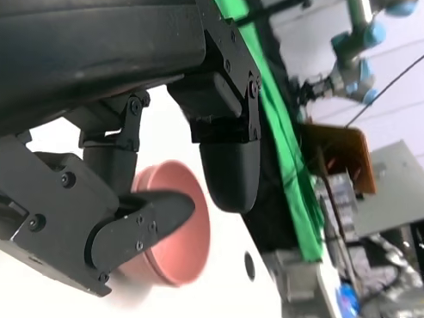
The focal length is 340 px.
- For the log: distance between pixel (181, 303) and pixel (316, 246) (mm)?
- Approx. 847 millimetres.
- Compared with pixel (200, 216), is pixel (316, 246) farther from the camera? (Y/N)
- Y.
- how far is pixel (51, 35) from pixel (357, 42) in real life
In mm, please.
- Approx. 1580 millimetres.
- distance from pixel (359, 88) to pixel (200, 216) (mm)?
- Approx. 1705 millimetres.
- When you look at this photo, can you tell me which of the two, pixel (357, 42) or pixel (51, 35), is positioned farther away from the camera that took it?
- Pixel (357, 42).
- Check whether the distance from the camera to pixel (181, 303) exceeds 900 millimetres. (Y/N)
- N.
